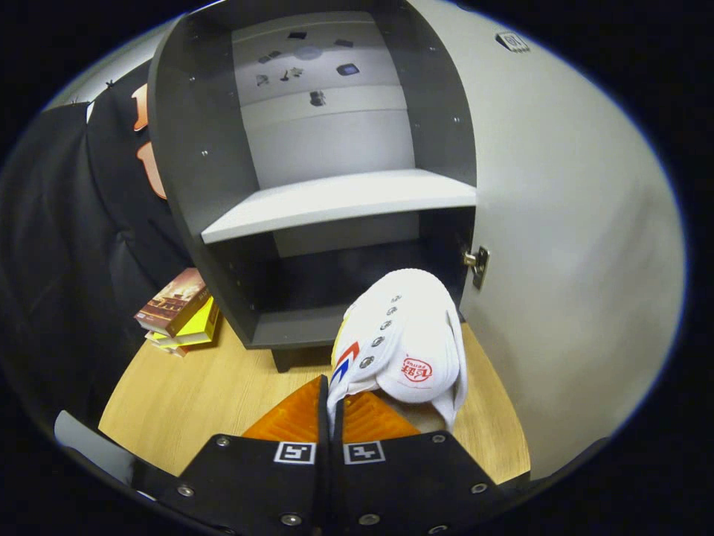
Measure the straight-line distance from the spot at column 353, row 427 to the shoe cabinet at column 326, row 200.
27.4 cm
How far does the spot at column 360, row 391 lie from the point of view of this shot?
11.4 cm
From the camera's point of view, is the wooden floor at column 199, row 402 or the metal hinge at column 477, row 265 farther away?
the wooden floor
